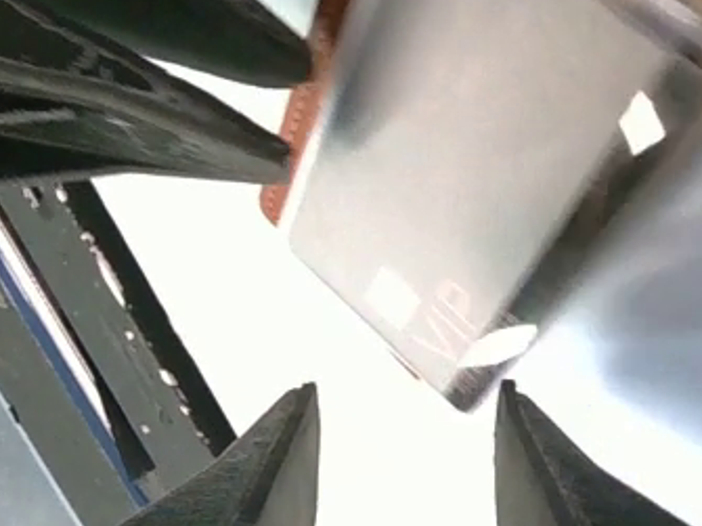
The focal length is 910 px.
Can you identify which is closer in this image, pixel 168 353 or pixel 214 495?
pixel 214 495

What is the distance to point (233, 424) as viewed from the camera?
269mm

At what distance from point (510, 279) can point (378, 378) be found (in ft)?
0.23

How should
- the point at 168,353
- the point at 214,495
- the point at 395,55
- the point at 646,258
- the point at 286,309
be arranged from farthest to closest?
the point at 168,353 > the point at 286,309 > the point at 395,55 > the point at 646,258 > the point at 214,495

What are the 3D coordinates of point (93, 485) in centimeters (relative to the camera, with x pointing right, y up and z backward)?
(-9.6, -8.4, -34.3)

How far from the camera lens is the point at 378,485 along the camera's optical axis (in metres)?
0.23

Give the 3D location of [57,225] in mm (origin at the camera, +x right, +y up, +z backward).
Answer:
(-89, 11, -283)

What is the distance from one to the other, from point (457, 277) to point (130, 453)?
0.620 ft

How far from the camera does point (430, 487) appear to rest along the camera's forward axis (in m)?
0.22

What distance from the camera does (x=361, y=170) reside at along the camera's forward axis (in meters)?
0.17

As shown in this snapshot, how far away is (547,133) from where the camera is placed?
5.53 inches

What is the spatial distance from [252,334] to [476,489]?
74 millimetres

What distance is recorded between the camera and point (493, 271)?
0.16m

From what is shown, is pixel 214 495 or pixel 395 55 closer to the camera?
pixel 214 495

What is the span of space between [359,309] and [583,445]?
5.6 centimetres

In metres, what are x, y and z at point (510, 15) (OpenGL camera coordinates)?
(0.025, 0.038, -0.139)

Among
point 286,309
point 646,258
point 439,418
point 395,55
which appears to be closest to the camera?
point 646,258

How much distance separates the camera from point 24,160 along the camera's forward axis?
166 millimetres

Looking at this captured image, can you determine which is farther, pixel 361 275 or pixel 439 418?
pixel 439 418

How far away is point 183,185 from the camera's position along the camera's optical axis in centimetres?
23.4

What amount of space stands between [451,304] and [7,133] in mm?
84

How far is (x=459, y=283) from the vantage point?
16.3 centimetres

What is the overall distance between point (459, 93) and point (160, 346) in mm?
158
